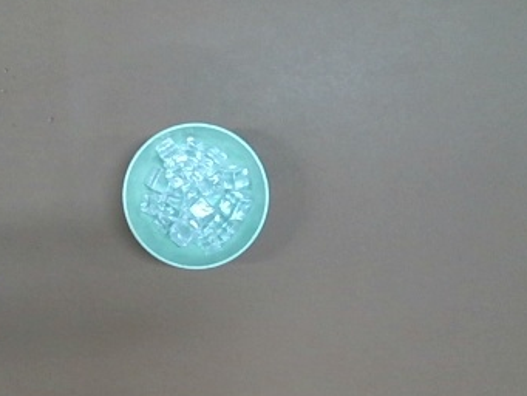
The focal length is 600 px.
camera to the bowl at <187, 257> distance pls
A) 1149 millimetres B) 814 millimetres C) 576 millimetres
C

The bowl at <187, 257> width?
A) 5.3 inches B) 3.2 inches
A

